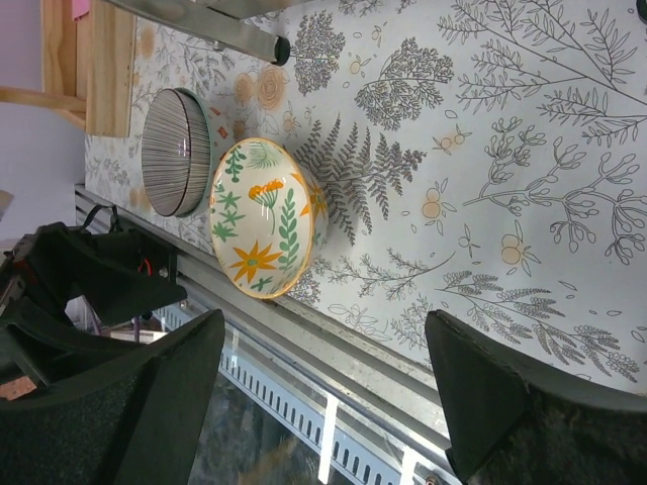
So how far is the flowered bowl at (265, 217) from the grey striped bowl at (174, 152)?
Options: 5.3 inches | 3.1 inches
5.3 inches

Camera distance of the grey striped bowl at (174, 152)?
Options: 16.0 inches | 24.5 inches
16.0 inches

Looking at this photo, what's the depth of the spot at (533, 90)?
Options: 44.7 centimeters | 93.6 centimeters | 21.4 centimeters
21.4 centimeters

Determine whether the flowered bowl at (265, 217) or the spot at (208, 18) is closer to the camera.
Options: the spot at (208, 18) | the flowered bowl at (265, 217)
the spot at (208, 18)

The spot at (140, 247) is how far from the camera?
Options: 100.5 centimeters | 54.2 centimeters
54.2 centimeters

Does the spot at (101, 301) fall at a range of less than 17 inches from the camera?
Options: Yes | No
Yes

